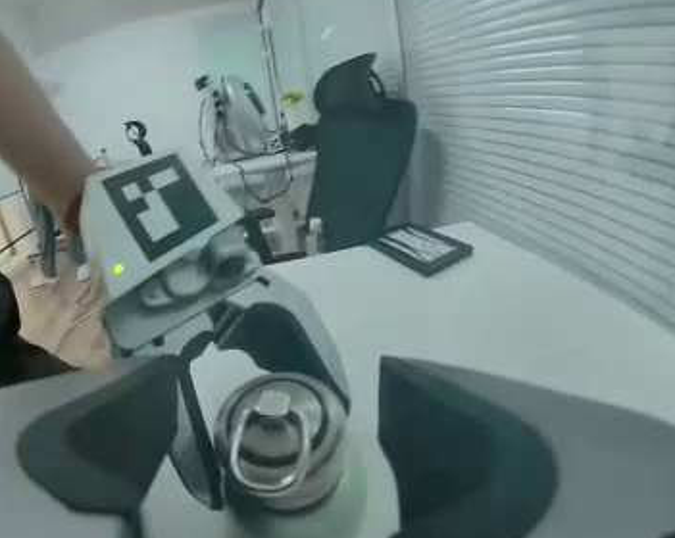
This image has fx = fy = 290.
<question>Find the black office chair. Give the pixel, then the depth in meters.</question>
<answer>(362, 162), 0.79 m</answer>
